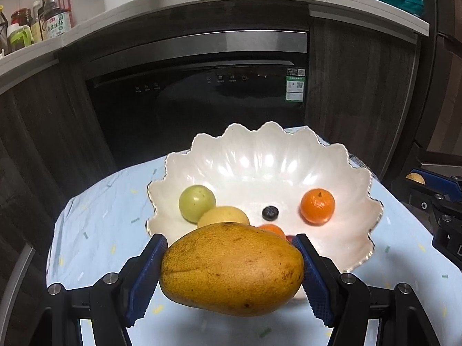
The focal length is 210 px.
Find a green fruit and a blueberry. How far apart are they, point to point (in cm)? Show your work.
Green fruit: pixel (197, 199), depth ≈ 25.5 cm
Blueberry: pixel (270, 212), depth ≈ 27.2 cm
Gap across the image ≈ 9.4 cm
Depth gap = 27.2 − 25.5 = 1.7 cm
Total distance = √(gap across the image² + depth gap²) = √(9.4² + 1.7²) = 9.6 cm
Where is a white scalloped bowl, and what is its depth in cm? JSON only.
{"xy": [251, 170], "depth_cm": 34.0}
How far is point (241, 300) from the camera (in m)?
0.08
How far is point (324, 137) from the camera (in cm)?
53.0
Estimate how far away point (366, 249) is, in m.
0.17
